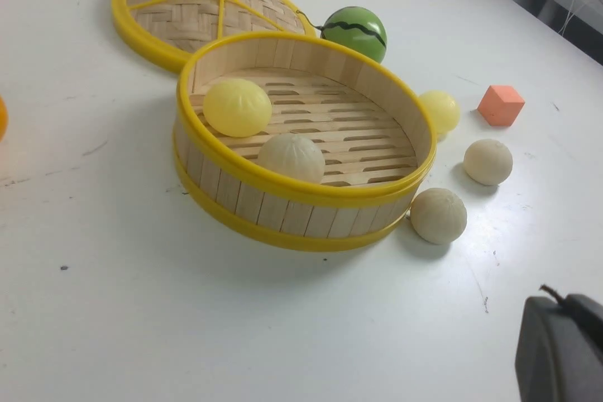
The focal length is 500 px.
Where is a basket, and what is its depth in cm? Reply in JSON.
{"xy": [343, 102], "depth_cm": 50.8}
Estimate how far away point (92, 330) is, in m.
0.306
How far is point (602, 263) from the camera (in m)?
0.502
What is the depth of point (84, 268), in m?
0.331
